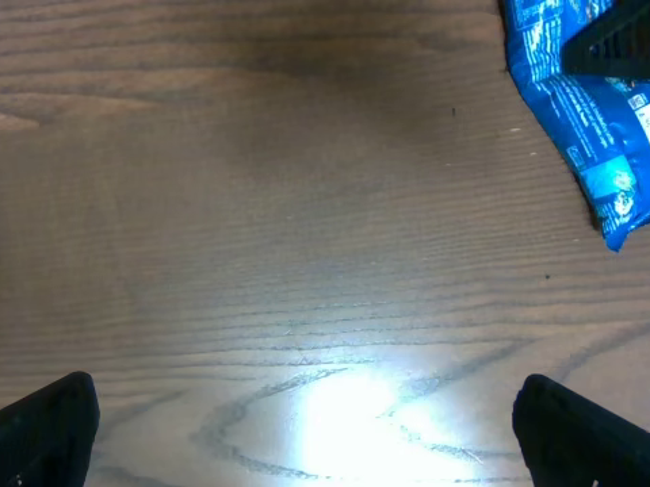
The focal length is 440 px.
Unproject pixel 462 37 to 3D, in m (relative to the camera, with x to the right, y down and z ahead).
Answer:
(0.081, -0.123, 0.265)

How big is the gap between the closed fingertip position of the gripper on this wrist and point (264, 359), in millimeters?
190

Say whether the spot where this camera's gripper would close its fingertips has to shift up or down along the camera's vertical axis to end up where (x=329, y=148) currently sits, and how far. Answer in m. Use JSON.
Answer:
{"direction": "up", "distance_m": 0.092}

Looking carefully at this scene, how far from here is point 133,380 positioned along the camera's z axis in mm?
278

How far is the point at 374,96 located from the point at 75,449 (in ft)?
0.77

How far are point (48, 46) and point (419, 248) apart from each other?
263 mm

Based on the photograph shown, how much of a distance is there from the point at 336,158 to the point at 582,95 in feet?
0.46

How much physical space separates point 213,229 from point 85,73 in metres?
0.12

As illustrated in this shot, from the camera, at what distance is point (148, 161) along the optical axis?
0.27 metres

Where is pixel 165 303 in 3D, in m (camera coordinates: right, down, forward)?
(-0.102, 0.038, 0.275)

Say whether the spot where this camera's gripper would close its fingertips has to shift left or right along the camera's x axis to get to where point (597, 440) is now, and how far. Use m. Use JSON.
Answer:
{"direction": "right", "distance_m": 0.050}

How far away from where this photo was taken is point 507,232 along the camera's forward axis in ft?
0.89

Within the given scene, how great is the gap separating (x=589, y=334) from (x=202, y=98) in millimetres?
279

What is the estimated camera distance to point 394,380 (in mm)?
279

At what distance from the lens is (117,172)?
0.27 meters

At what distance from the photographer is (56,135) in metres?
0.27

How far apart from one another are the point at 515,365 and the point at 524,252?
0.233 ft

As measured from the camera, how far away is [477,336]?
0.907 ft

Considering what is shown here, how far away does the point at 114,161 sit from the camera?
0.27 m

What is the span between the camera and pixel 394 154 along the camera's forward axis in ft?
0.88

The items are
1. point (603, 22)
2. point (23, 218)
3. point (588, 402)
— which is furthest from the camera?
point (23, 218)

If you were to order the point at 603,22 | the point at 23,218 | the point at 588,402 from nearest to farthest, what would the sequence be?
the point at 588,402
the point at 603,22
the point at 23,218

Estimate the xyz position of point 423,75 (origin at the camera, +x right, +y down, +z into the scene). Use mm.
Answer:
(58, -101, 266)

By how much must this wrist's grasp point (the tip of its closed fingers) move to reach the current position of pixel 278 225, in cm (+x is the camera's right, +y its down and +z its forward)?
(-2.3, -4.5, 17.7)

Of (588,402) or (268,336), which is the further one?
(268,336)

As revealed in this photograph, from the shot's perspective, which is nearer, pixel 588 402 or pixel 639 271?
pixel 588 402

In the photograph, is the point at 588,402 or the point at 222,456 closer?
the point at 588,402
